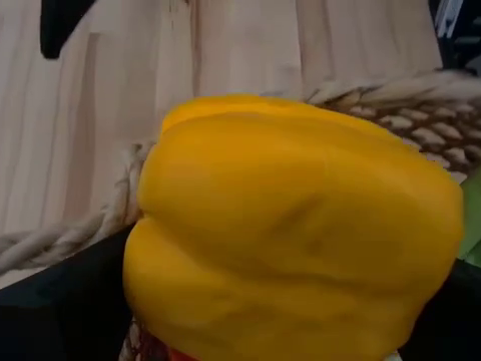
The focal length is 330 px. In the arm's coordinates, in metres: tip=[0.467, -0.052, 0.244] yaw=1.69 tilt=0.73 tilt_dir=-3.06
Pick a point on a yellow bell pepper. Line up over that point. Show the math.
Yellow bell pepper: pixel (292, 237)
Spot straight below the gripper: (258, 240)
Gap right in the picture ≈ 0.001 m
Gap up in the picture ≈ -0.009 m
Picture right, in the arm's axes = (cos(yaw), sin(yaw)) = (cos(1.69), sin(1.69)) = (-0.119, 0.993)
Picture up, in the arm's axes = (-sin(yaw), cos(yaw)) = (-0.993, -0.119)
Move = gap right × picture right + gap up × picture up = 0.001 × (-0.119, 0.993) + (-0.009) × (-0.993, -0.119) = (0.009, 0.002) m
Target = tip + move = (0.467, -0.052) + (0.009, 0.002) = (0.476, -0.050) m
Length of the move = √(0.009² + 0.002²) = 0.009 m
Lined up before the move (within 0.02 m)? 0.009 < 0.02, so yes
